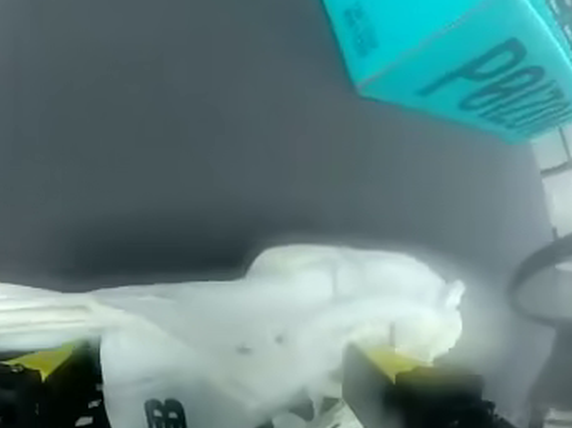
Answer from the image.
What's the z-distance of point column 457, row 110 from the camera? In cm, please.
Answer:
31.8 cm
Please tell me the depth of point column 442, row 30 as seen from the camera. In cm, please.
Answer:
18.7 cm
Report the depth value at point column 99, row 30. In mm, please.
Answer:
168 mm
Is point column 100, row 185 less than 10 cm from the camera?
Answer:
no
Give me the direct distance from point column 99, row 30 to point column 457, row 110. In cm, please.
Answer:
32.2 cm
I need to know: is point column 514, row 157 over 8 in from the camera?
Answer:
yes
